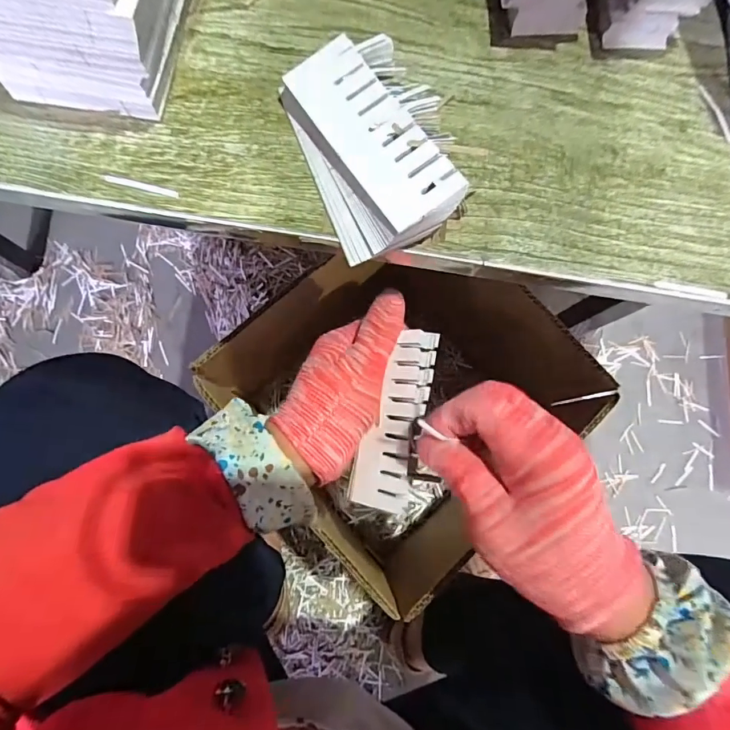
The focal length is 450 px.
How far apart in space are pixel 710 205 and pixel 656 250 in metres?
0.04

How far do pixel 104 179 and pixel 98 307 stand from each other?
1.842 feet

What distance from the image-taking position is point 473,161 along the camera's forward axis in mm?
249

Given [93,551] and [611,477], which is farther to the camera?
[611,477]

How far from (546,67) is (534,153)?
0.06 meters

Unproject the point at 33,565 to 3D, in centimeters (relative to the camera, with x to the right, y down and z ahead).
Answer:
(-16.5, 10.0, 22.2)

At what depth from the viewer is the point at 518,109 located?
10.11 inches

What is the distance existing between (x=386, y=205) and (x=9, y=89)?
210 millimetres

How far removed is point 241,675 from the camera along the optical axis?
9.43 inches

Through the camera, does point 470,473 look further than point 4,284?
No

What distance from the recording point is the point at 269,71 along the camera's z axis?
0.25 meters

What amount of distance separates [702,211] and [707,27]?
0.413ft

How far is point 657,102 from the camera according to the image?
26.2cm

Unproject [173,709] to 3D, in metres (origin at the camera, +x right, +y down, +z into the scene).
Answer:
(-0.085, 0.153, 0.198)

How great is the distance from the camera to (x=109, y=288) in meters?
0.72

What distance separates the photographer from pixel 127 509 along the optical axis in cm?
24.4

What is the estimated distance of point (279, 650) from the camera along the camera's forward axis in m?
0.64

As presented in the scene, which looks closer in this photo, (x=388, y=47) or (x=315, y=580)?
(x=388, y=47)

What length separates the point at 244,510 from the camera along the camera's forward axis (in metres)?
0.26

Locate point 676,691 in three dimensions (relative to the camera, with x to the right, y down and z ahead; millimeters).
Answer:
(136, 142, 194)

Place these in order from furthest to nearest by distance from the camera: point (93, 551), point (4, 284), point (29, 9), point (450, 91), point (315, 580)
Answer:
point (4, 284) → point (315, 580) → point (450, 91) → point (93, 551) → point (29, 9)

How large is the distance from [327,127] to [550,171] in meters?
0.13

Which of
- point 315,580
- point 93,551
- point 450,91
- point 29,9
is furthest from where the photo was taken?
point 315,580
